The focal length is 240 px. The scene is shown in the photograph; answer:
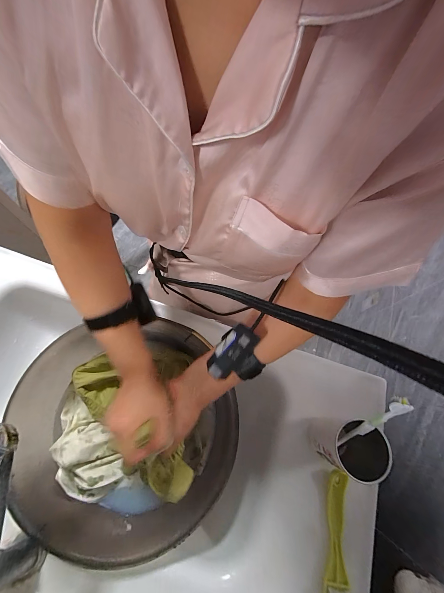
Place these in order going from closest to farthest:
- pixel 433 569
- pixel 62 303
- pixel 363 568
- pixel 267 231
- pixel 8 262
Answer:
pixel 267 231, pixel 363 568, pixel 433 569, pixel 8 262, pixel 62 303

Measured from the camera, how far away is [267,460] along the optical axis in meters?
0.444

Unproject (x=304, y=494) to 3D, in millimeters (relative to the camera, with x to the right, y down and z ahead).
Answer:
(143, 341, 417)

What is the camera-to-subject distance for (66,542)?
365 mm

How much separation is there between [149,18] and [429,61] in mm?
147

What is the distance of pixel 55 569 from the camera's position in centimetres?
36.5

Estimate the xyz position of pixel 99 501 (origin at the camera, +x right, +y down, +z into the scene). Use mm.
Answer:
(-220, 367, 433)

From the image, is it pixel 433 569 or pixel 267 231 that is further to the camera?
pixel 433 569

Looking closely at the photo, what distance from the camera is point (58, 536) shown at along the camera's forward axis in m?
0.370

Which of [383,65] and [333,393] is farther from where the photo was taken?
[333,393]

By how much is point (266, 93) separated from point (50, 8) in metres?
0.147

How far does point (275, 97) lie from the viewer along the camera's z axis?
0.435ft

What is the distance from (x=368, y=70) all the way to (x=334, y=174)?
54 millimetres

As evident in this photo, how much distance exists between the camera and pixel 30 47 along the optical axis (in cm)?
16.2

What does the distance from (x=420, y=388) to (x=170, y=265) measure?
27.52 inches

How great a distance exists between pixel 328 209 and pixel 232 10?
0.128 m

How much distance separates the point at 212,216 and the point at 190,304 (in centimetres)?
32.3

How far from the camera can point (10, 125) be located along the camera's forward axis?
20.5 cm

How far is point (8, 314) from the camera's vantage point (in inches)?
22.15

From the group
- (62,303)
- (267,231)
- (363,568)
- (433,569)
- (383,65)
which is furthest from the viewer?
(62,303)

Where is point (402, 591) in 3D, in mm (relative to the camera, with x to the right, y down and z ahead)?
(308, 502, 411)

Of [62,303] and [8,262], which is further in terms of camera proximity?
[62,303]

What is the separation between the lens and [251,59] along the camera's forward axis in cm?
13.4
